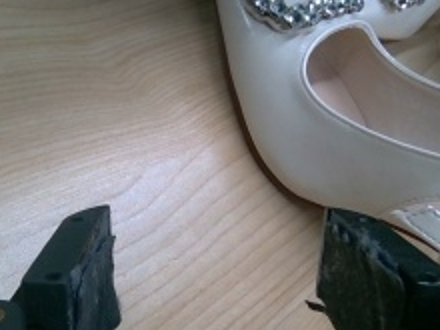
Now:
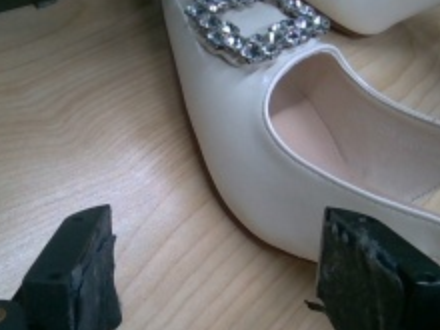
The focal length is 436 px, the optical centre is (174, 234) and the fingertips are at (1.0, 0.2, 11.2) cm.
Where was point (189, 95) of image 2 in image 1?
[233, 58]
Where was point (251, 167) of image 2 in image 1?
[287, 120]
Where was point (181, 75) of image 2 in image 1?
[226, 41]
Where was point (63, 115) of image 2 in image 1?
[121, 66]
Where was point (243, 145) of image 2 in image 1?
[281, 99]
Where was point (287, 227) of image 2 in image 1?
[318, 177]
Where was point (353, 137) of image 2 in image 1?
[379, 110]
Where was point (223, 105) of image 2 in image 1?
[265, 64]
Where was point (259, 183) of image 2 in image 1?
[293, 135]
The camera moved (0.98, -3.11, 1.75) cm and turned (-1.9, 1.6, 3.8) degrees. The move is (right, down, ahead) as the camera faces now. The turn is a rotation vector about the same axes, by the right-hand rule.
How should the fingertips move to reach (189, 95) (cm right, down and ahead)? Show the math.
Match in image 1: (233, 58)
Lens distortion: small
Corrected for the turn = (233, 58) rotated by (1.9, -1.6, -3.8) degrees = (209, 38)
Disparity in y = 38 - 95 = -57 px
Pixels from centre = 38 - 234 = -196 px
Depth = (focal length × move down - pixels from centre × move ahead) / disparity = (436 × (-3.11) - (-196) × 1.75) / (-57) = (-1355.96 - (-343)) / (-57) = -1012.96 / (-57) = 17.8 cm
Right of the camera = (x - centre x) × depth / focal length = (189 - 174) × 17.8 / 436 = 0.6 cm
Down from the camera = (y - centre y) × depth / focal length = (95 - 234) × 17.8 / 436 = -5.7 cm
From the fingertips = (right, down, depth) - fingertips = (0.6, -5.7, 17.8) - (1.0, 0.2, 11.2) = (-0.4, -5.9, 6.6) cm
Between the fingers? no
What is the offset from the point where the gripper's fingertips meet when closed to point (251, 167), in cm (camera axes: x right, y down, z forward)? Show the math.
Match in image 1: (287, 120)
Lens distortion: small
Corrected for the turn = (287, 120) rotated by (1.9, -1.6, -3.8) degrees = (267, 98)
Disparity in y = 98 - 167 = -69 px
Pixels from centre = 98 - 234 = -136 px
Depth = (focal length × move down - pixels from centre × move ahead) / disparity = (436 × (-3.11) - (-136) × 1.75) / (-69) = (-1355.96 - (-238)) / (-69) = -1117.96 / (-69) = 16.2 cm
Right of the camera = (x - centre x) × depth / focal length = (251 - 174) × 16.2 / 436 = 2.9 cm
Down from the camera = (y - centre y) × depth / focal length = (167 - 234) × 16.2 / 436 = -2.5 cm
From the fingertips = (right, down, depth) - fingertips = (2.9, -2.5, 16.2) - (1.0, 0.2, 11.2) = (1.9, -2.7, 5.0) cm
Between the fingers? no
